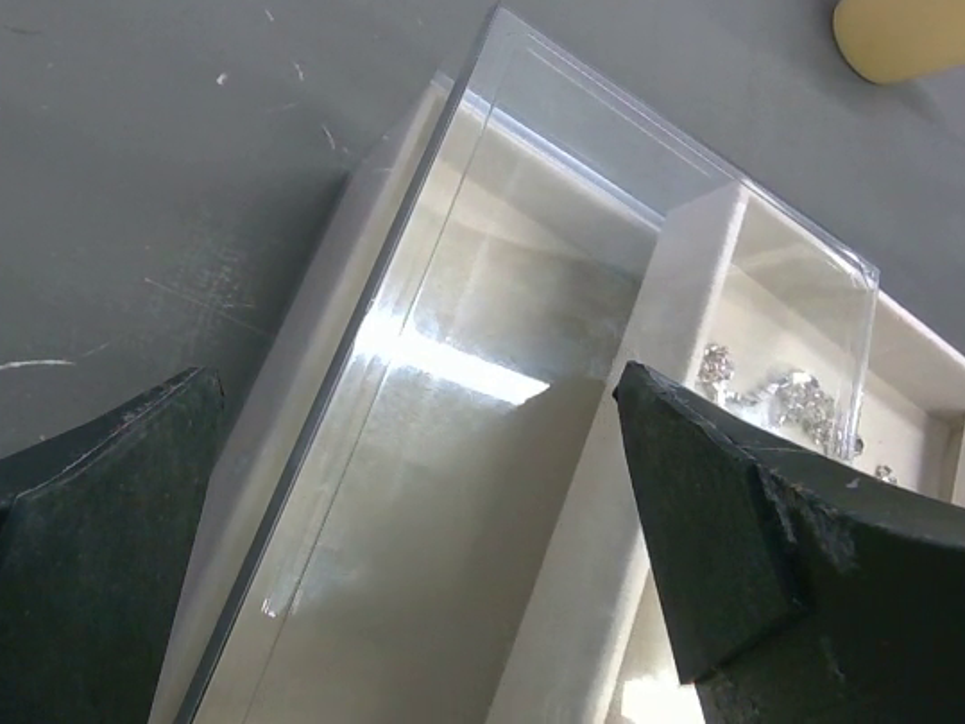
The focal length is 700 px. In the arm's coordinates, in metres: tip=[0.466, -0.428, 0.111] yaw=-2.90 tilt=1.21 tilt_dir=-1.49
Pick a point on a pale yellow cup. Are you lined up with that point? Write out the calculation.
Pale yellow cup: at (906, 24)
Spot straight below the gripper: (314, 430)
Offset right in the picture ≈ 0.308 m
Offset up in the picture ≈ 0.228 m
Picture right, in the arm's axes = (cos(yaw), sin(yaw)) = (cos(-2.90), sin(-2.90)) = (-0.971, -0.239)
Picture up, in the arm's axes = (-sin(yaw), cos(yaw)) = (0.239, -0.971)
Move = offset right × picture right + offset up × picture up = 0.308 × (-0.971, -0.239) + 0.228 × (0.239, -0.971) = (-0.245, -0.295) m
Goal = tip + move = (0.466, -0.428) + (-0.245, -0.295) = (0.221, -0.723) m
Length of the move = √((-0.245)² + (-0.295)²) = 0.383 m
Lined up (within 0.02 m)? 0.383 ≥ 0.02, so no
